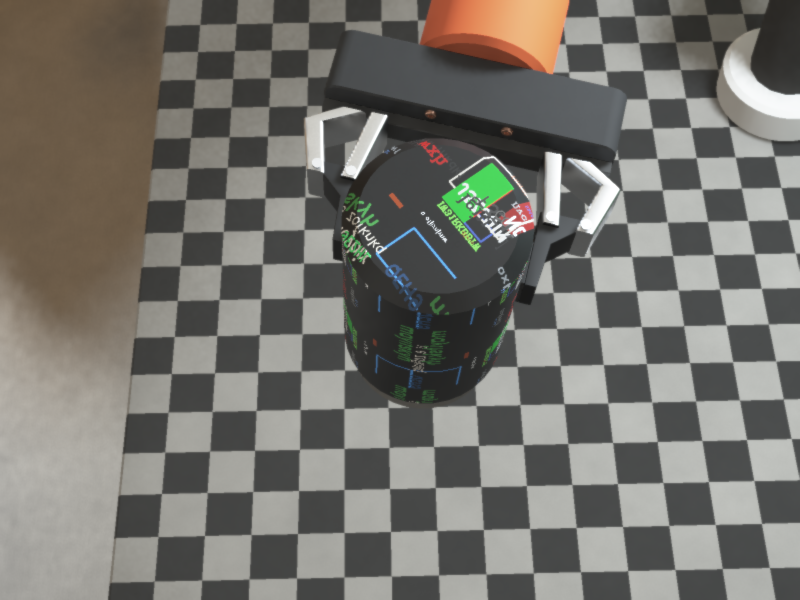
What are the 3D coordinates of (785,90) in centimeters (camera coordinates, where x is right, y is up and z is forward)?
(29.5, 16.0, 100.9)

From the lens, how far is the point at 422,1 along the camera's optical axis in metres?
1.117

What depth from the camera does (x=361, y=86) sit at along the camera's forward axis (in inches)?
22.56

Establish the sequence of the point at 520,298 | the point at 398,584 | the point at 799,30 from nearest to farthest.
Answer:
the point at 520,298
the point at 398,584
the point at 799,30

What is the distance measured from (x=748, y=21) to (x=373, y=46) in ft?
2.018

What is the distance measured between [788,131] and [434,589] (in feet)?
1.496

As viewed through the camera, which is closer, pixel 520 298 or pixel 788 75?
pixel 520 298

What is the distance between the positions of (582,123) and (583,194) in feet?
0.108

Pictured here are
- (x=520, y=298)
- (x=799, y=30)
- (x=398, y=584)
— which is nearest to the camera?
(x=520, y=298)

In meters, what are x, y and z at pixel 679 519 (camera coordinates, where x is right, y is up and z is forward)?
(0.183, -0.144, 0.865)

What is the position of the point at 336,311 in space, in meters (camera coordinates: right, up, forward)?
(-0.046, -0.008, 0.952)

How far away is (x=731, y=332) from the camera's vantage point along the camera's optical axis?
0.941 m

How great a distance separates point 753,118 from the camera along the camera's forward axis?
40.12 inches

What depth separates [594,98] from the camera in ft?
1.885

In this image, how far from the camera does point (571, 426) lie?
902mm

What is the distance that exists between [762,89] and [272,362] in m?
0.432

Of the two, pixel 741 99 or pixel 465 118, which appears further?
pixel 741 99

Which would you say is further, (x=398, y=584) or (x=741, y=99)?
(x=741, y=99)

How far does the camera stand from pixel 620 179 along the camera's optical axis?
1014 millimetres

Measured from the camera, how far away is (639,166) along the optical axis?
1.021 meters

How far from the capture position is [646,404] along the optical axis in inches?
35.84

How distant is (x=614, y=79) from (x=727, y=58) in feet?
0.297

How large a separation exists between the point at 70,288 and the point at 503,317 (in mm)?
1528
